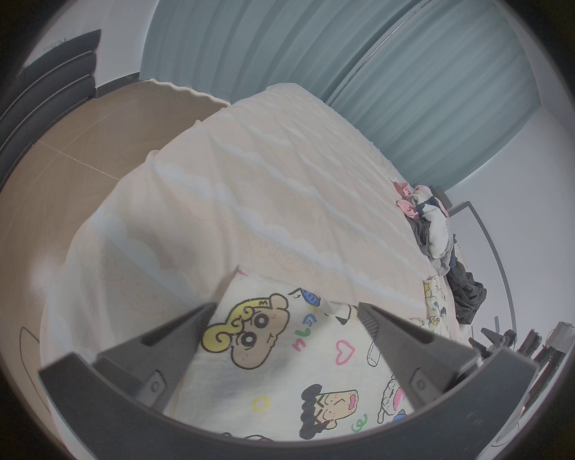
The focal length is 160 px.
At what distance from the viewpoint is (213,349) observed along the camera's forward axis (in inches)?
2.68

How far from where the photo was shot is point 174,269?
79 millimetres

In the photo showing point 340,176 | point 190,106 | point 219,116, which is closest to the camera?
point 219,116

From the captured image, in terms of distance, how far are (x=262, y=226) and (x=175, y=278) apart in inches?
2.93

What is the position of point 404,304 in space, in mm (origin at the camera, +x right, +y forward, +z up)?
(178, 187, -113)

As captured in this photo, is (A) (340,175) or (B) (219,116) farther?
(A) (340,175)

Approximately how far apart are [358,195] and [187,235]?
0.27 meters

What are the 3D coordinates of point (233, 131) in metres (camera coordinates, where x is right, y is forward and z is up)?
(-0.071, 0.178, 0.130)

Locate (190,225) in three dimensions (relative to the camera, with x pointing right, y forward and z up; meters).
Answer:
(-0.067, 0.097, 0.003)

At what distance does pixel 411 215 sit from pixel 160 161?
592 mm

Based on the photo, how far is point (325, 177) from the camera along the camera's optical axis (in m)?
0.23

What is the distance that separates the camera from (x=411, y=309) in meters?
0.19

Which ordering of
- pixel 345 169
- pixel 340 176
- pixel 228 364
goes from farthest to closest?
pixel 345 169 → pixel 340 176 → pixel 228 364

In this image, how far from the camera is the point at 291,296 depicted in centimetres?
11.0

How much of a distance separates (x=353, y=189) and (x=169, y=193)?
0.900 ft

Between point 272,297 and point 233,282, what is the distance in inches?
1.13

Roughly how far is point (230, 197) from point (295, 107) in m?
0.43

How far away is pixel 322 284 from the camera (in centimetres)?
13.0

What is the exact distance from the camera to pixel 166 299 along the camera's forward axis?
2.70 inches

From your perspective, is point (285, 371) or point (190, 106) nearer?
point (285, 371)

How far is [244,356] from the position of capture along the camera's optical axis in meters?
0.07

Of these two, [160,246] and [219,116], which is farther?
[219,116]

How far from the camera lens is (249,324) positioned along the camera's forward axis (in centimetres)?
8.4
